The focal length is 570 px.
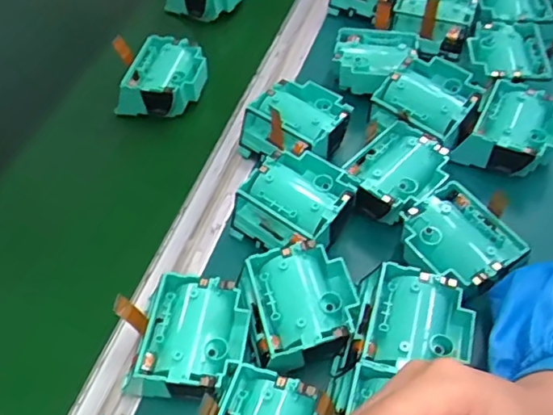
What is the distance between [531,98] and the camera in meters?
0.471

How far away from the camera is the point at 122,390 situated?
374 mm

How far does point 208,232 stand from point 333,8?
0.303 m

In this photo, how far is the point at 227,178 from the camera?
48.4 cm

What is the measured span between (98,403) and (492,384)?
0.869 feet

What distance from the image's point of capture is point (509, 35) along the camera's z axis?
52.0 cm

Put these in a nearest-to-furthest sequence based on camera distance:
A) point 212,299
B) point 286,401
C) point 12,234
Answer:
point 286,401 → point 212,299 → point 12,234

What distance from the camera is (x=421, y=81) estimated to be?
0.480 metres

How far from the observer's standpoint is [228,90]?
669 millimetres

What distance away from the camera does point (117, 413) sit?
372mm

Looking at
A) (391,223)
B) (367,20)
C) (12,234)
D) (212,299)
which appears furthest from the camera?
(12,234)

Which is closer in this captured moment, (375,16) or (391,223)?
(391,223)

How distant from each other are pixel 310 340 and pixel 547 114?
282mm

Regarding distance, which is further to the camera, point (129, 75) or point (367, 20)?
point (367, 20)

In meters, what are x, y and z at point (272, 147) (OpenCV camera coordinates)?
(-0.003, -0.051, 0.480)

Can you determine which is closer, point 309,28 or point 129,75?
point 129,75

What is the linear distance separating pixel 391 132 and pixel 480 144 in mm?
72

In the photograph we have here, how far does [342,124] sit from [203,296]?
188mm

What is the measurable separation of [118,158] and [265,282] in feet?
1.247

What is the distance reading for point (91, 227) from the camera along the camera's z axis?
2.444 ft

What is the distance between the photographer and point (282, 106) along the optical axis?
0.477 metres

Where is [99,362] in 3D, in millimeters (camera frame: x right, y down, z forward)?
(-123, 108, 394)

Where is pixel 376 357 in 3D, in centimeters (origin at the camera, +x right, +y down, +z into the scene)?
(6.3, 9.4, 35.4)
